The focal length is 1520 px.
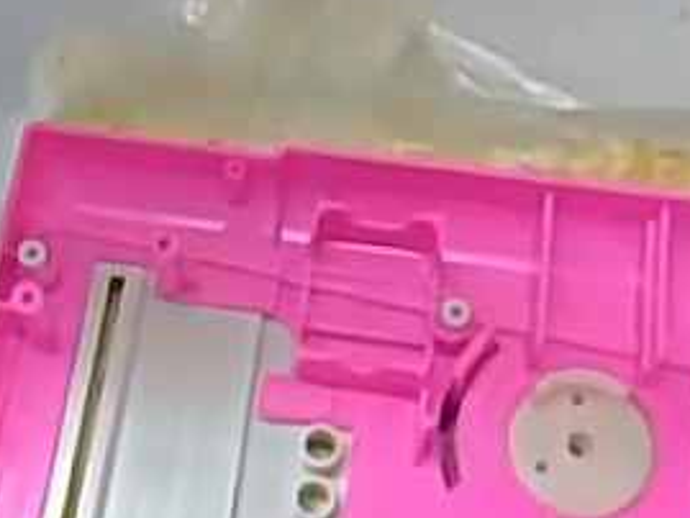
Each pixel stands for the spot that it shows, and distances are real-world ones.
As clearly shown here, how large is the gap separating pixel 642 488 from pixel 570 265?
0.125 ft

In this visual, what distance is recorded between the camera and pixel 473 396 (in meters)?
0.25

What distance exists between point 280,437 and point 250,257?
0.03 metres

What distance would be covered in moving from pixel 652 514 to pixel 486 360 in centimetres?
3.6

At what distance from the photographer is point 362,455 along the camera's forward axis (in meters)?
0.25

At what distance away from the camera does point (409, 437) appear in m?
0.25

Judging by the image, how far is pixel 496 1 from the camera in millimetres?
321

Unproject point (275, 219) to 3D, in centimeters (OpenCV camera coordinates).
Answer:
(-1.2, -0.7, 26.0)

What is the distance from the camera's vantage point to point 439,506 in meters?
0.25

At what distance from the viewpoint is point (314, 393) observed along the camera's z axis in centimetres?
25.4

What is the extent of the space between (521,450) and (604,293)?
30mm

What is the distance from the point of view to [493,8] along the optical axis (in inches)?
12.59

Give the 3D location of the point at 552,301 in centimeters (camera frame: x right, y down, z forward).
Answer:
(3.5, 0.7, 25.7)

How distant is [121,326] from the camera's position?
256 mm

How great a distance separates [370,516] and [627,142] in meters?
0.08

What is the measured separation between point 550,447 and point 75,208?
0.09m

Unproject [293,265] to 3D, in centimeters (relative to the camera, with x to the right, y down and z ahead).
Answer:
(-0.9, 0.1, 25.9)

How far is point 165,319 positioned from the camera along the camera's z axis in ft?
0.84
